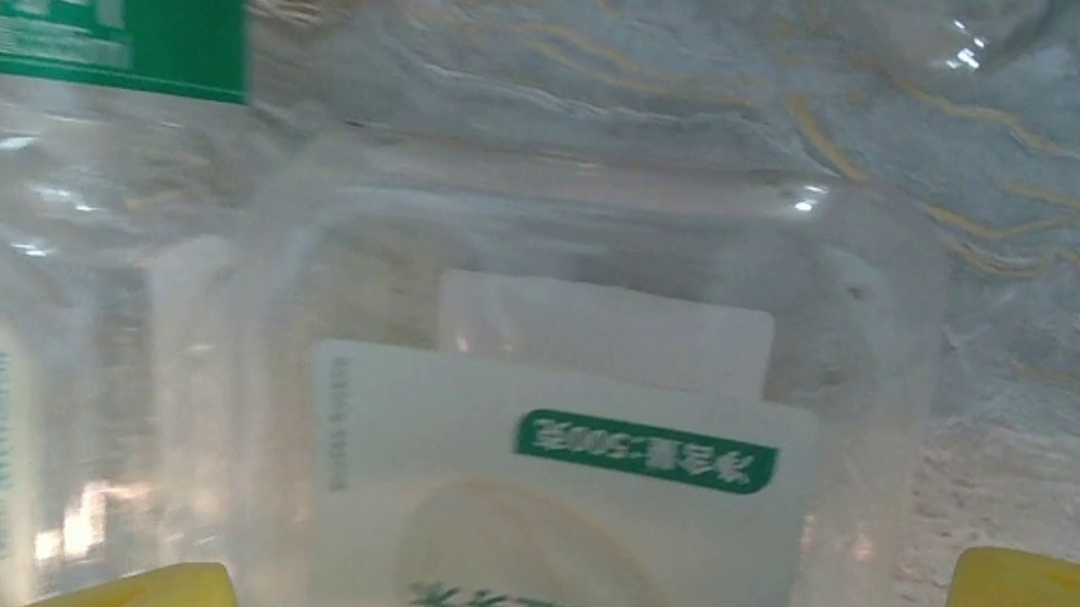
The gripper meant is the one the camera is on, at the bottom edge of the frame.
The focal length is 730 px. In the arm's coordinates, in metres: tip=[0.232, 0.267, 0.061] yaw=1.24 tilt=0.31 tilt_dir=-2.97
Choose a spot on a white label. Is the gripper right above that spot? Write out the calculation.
White label: at (592, 329)
Going straight down, the gripper lands at: (628, 460)
Offset right in the picture ≈ -0.006 m
Offset up in the picture ≈ 0.026 m
Picture right, in the arm's axes = (cos(yaw), sin(yaw)) = (cos(1.24), sin(1.24)) = (0.325, 0.946)
Picture up, in the arm's axes = (-sin(yaw), cos(yaw)) = (-0.946, 0.325)
Move = offset right * picture right + offset up * picture up = -0.006 * (0.325, 0.946) + 0.026 * (-0.946, 0.325) = (-0.027, 0.003) m
Goal = tip + move = (0.232, 0.267) + (-0.027, 0.003) = (0.205, 0.270) m
Length of the move = sqrt((-0.027)^2 + 0.003^2) = 0.027 m
Lined up (within 0.02 m)? 0.027 >= 0.02, so no
